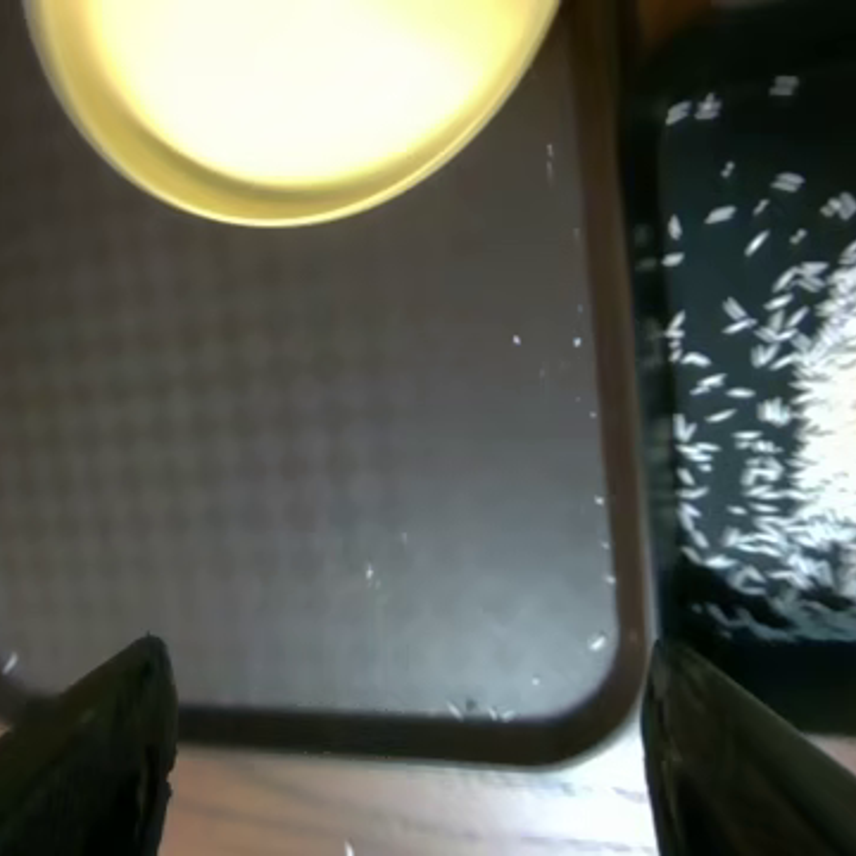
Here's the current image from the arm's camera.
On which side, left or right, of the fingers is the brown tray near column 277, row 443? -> Left for the brown tray near column 277, row 443.
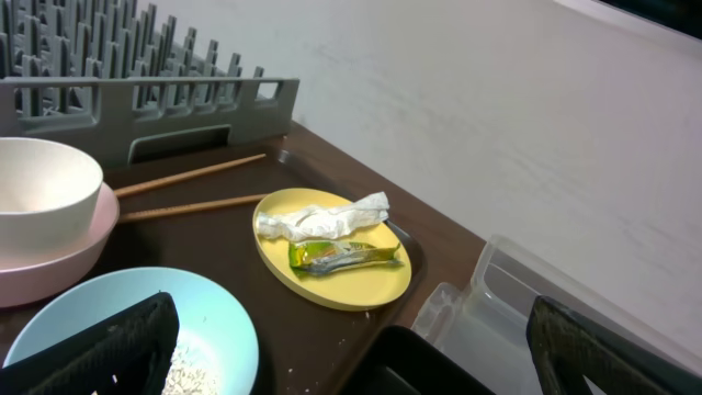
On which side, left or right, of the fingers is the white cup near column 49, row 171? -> Left for the white cup near column 49, row 171.
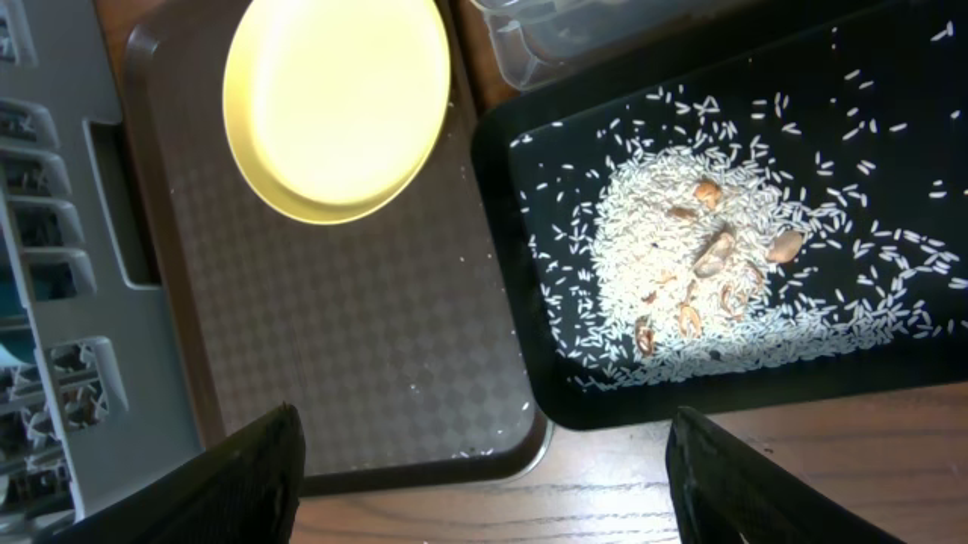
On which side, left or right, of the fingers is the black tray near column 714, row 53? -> Right for the black tray near column 714, row 53.
